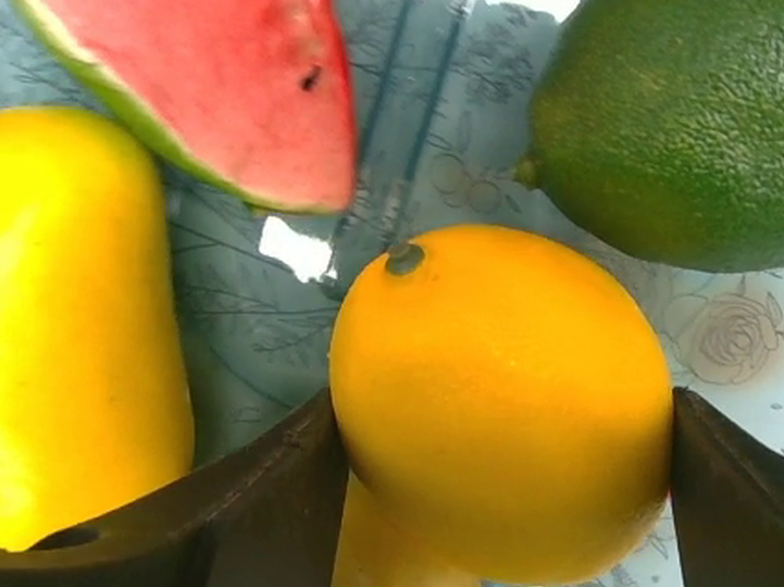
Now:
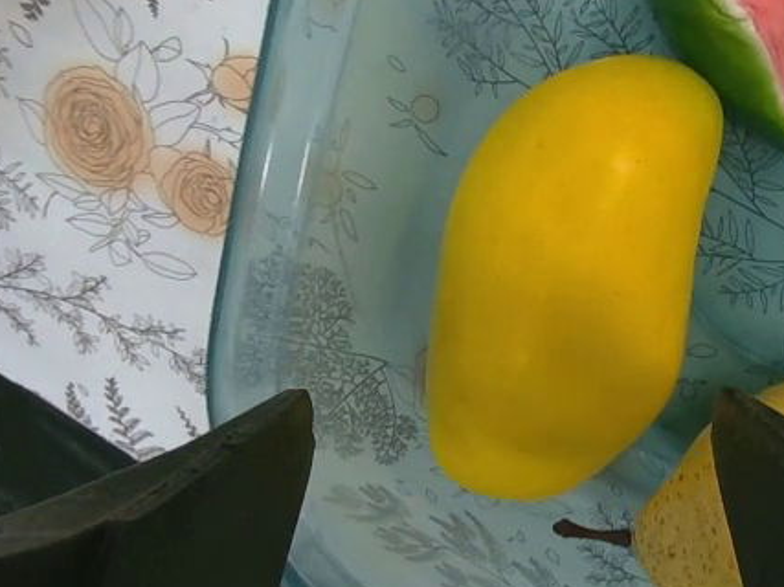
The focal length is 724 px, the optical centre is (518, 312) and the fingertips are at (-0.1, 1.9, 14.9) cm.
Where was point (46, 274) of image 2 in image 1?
out of view
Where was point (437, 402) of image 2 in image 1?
out of view
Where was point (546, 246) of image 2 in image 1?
out of view
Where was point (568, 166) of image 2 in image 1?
out of view
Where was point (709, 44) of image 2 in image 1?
[88, 92]
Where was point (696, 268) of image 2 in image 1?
[210, 330]
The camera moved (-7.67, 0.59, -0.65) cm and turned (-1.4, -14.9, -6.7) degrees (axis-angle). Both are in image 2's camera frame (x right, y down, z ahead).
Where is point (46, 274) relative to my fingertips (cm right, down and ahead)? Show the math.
In image 1: out of view, so can't triangulate
Depth by eye ≈ 25.6 cm
Right of the camera ≈ -16.9 cm
Down from the camera ≈ -1.4 cm
Offset = (right, down, depth) - fingertips = (-16.9, -1.4, 25.6) - (-0.1, 1.9, 14.9) = (-16.8, -3.3, 10.7) cm
Would the fingertips close on that exact spot? no
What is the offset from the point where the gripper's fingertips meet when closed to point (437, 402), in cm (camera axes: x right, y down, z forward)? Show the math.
In image 1: out of view, so can't triangulate
Depth by eye ≈ 18.2 cm
Right of the camera = (x - centre x) × depth / focal length = (437 - 518) × 18.2 / 724 = -2.0 cm
Down from the camera = (y - centre y) × depth / focal length = (402 - 312) × 18.2 / 724 = 2.3 cm
Offset = (right, down, depth) - fingertips = (-2.0, 2.3, 18.2) - (-0.1, 1.9, 14.9) = (-1.9, 0.4, 3.3) cm
Would the fingertips close on that exact spot? no
